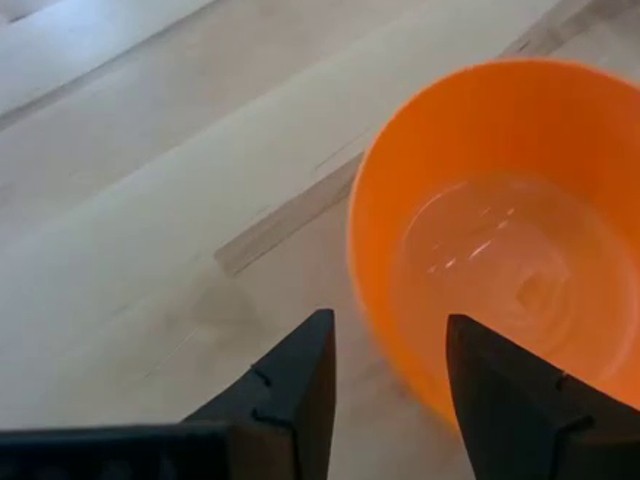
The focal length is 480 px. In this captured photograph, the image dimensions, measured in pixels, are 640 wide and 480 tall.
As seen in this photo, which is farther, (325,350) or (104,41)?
(104,41)

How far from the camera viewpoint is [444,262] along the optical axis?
0.544 ft

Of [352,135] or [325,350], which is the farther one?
[352,135]

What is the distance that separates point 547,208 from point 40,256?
0.599ft

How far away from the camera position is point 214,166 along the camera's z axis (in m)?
0.18

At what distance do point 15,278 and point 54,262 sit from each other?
0.044 feet

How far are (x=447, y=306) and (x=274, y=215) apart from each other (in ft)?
0.23

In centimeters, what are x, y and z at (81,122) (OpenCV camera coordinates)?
(-9.0, -4.5, 18.8)

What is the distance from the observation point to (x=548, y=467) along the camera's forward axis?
0.06 meters

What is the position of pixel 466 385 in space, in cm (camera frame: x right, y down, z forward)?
(2.8, 2.8, 8.9)

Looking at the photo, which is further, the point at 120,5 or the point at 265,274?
the point at 120,5

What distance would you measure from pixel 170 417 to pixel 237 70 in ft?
0.44

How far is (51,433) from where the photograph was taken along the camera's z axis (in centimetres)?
3.7

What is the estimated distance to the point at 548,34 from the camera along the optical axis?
0.666ft

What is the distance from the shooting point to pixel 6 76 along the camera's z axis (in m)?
0.19

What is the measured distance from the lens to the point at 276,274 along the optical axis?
0.17 m

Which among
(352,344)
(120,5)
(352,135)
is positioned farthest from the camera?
(120,5)

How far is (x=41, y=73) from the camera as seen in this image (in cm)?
19.5

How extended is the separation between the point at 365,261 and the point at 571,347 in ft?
0.27

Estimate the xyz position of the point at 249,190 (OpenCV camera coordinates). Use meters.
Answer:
(-0.026, -0.018, 0.178)

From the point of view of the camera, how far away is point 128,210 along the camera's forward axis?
0.18 meters

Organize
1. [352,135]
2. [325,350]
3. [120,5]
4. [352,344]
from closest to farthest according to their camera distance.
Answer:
[325,350] → [352,344] → [352,135] → [120,5]

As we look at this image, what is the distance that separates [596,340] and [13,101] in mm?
233
